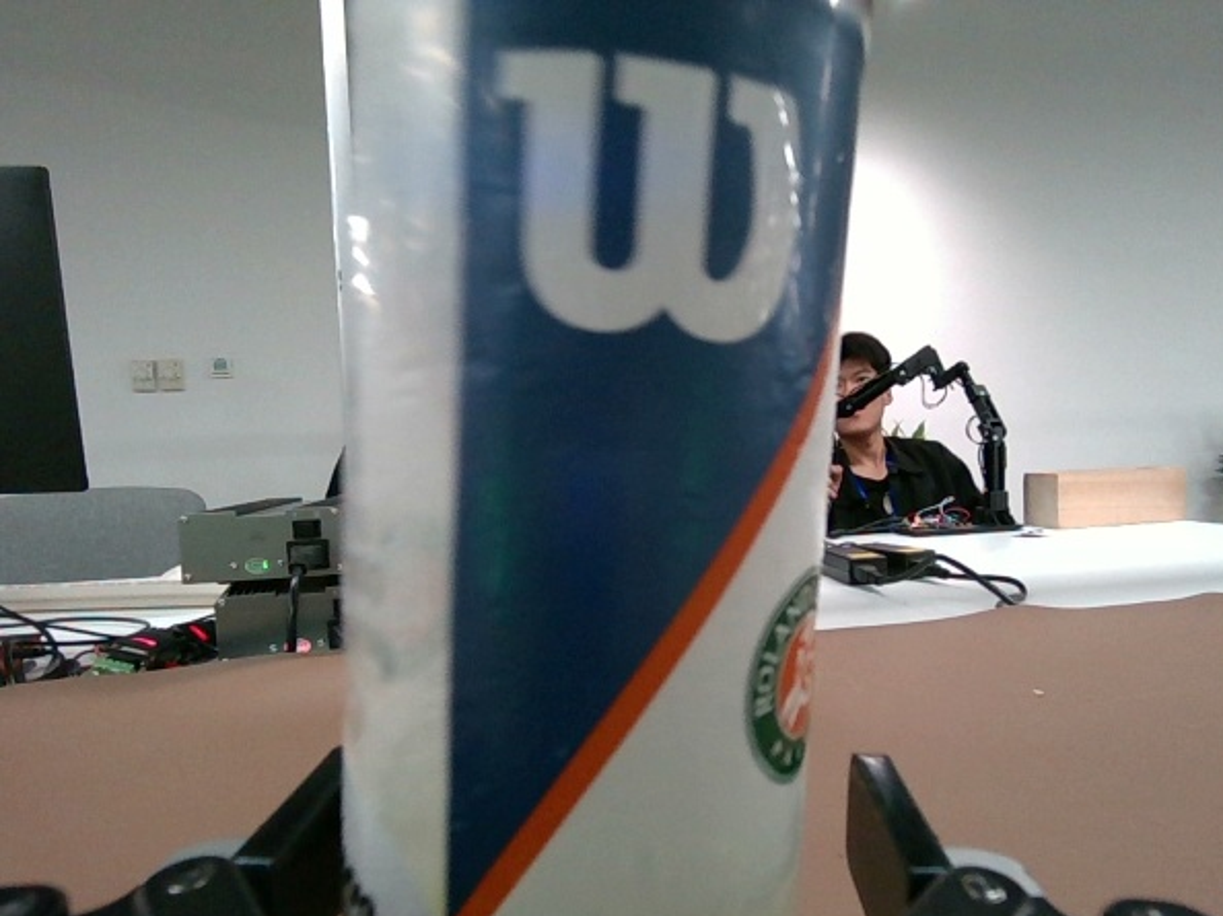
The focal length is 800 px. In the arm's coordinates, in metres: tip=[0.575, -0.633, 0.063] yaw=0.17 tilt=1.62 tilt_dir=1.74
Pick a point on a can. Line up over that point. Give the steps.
Can: at (591, 196)
Going straight down, the gripper lands: below the picture
Gap right in the picture ≈ 0.007 m
Gap up in the picture ≈ -0.073 m (measured in the arm's xy plane; from this camera angle, the point appears above the landing spot)
Picture right, in the arm's axes = (cos(yaw), sin(yaw)) = (cos(0.17), sin(0.17)) = (0.986, 0.169)
Picture up, in the arm's axes = (-sin(yaw), cos(yaw)) = (-0.169, 0.986)
Move = gap right × picture right + gap up × picture up = 0.007 × (0.986, 0.169) + (-0.073) × (-0.169, 0.986) = (0.019, -0.071) m
Target = tip + move = (0.575, -0.633) + (0.019, -0.071) = (0.594, -0.704) m
Length of the move = √(0.019² + (-0.071)²) = 0.073 m
Already lined up (within 0.02 m)? 0.073 ≥ 0.02, so no
